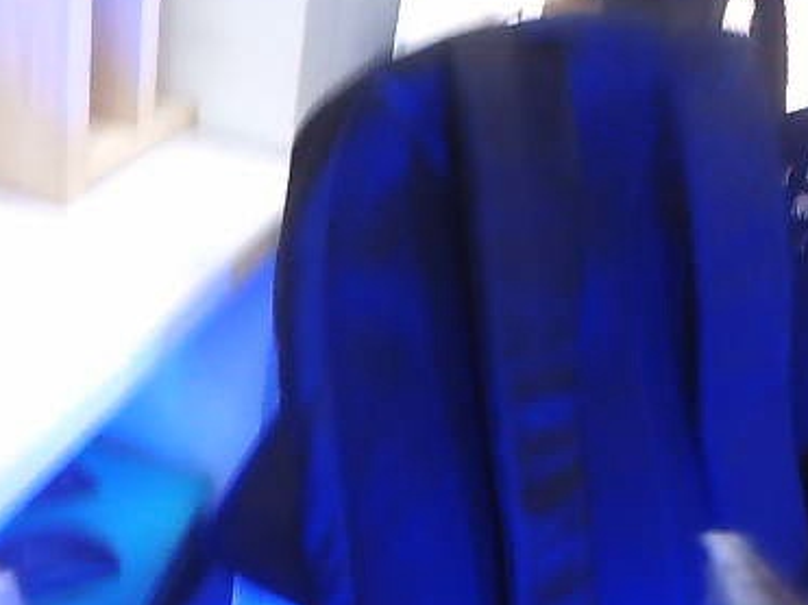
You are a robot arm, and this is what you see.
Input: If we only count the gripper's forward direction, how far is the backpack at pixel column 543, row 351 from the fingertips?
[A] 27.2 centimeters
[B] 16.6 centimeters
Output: A
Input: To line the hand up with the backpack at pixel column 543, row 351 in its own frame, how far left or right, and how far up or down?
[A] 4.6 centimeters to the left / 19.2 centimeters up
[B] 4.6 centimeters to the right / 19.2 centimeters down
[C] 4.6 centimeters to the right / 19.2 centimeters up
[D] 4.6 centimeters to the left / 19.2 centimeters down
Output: B
